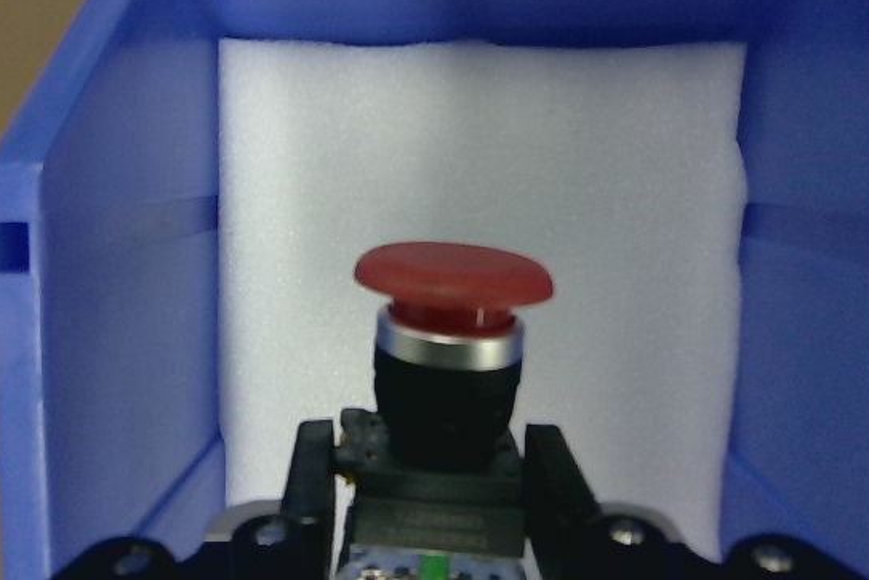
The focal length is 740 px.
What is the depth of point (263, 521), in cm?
11.5
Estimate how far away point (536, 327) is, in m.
0.255
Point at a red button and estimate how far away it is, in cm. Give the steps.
Location: (447, 287)
Endpoints: (356, 278), (547, 299)
Span in pixels = sqrt((547 - 356)**2 + (299 - 278)**2) = 192 px
Physical span ~ 4.0 cm
Distance = focal length * physical span / span in pixels = 740 * 4.0 / 192 = 15.4 cm
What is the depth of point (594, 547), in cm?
10.9
